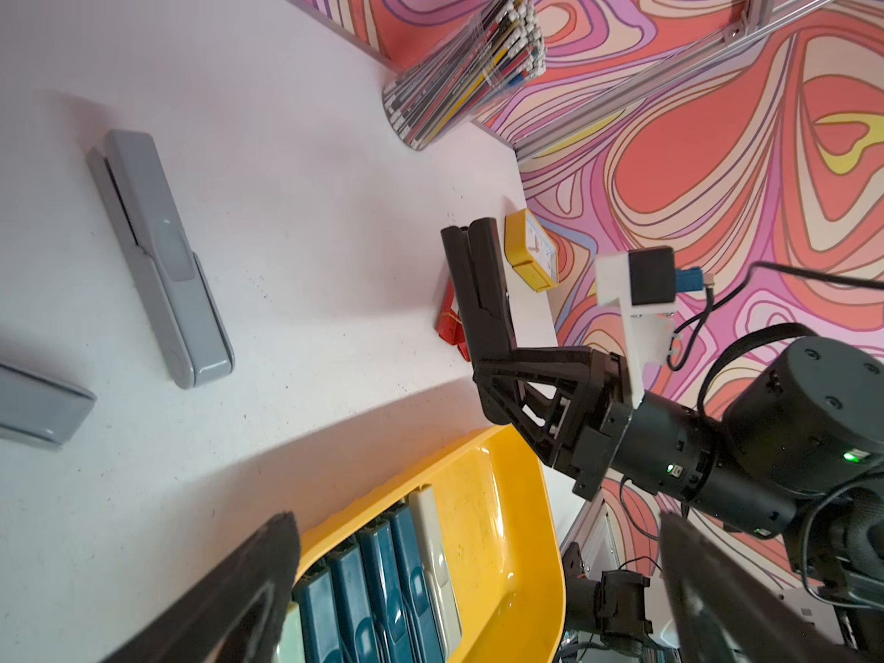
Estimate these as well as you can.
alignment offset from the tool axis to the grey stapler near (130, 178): Left by 8 in, then up by 2 in.
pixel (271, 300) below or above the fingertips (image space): Above.
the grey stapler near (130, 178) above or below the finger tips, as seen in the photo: Above.
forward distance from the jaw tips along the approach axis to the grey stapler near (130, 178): 6 in.
